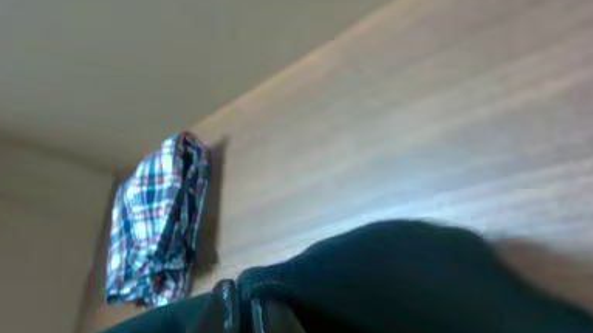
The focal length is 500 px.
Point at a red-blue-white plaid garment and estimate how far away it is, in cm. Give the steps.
Pixel: (158, 205)
Edges: (142, 302), (170, 137)
Size in pixels = sqrt((170 - 142)^2 + (302 - 137)^2) = 167 px
Real size ≈ 22.7 cm
Distance = focal length * real size / size in pixels = 500 * 22.7 / 167 = 68.0 cm
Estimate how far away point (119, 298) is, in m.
0.71
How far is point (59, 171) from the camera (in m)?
1.01
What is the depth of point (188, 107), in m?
0.80
